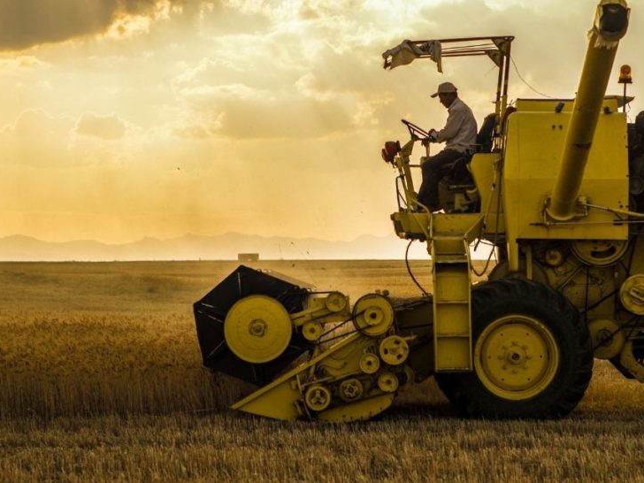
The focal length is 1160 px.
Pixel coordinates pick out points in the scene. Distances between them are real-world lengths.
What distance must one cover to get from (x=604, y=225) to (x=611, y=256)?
0.39m

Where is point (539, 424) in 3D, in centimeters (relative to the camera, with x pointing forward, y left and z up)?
(1125, -211, -178)

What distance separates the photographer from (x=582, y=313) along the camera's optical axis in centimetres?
1246

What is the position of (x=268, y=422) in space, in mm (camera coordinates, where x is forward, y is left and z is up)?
(11692, 536, -1815)

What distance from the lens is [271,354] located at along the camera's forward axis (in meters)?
12.0

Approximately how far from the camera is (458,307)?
11.5 metres

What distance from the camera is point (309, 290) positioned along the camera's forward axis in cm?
1253

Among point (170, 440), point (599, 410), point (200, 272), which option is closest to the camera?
point (170, 440)

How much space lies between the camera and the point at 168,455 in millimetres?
9846

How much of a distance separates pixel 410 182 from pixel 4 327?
659 cm

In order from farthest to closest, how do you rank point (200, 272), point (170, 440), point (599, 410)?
point (200, 272) → point (599, 410) → point (170, 440)

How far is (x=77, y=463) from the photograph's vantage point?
31.6 feet

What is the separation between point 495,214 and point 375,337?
76.2 inches

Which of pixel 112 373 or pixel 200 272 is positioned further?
pixel 200 272

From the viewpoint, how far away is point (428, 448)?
396 inches

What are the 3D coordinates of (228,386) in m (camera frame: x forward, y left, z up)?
(13.50, 1.08, -1.67)

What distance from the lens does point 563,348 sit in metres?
11.5

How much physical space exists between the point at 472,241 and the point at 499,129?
1.33m

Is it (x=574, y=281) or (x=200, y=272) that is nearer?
(x=574, y=281)

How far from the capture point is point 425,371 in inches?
478

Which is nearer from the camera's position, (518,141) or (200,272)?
(518,141)

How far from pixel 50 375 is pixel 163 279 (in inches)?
1343

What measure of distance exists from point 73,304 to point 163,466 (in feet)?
75.8
